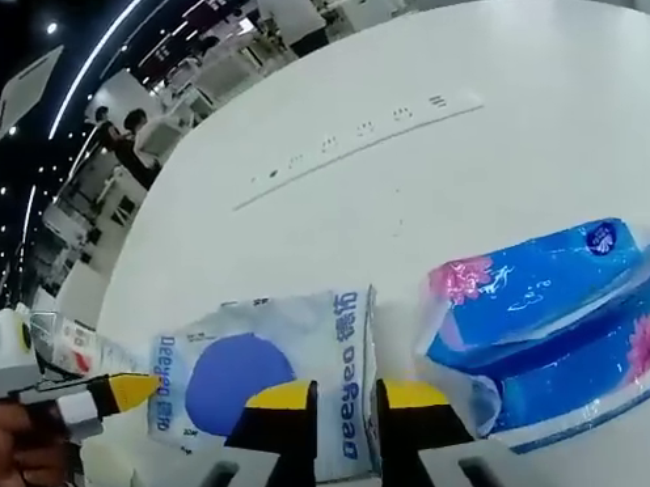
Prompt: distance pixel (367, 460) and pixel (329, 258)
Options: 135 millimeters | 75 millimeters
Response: 135 millimeters

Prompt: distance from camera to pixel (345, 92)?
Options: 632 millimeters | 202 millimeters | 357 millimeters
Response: 357 millimeters

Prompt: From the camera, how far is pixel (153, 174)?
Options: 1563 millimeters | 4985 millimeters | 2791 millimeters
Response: 2791 millimeters

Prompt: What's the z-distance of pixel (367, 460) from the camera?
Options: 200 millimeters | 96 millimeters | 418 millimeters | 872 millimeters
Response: 96 millimeters

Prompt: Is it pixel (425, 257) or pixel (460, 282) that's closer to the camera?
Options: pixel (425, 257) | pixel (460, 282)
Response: pixel (460, 282)

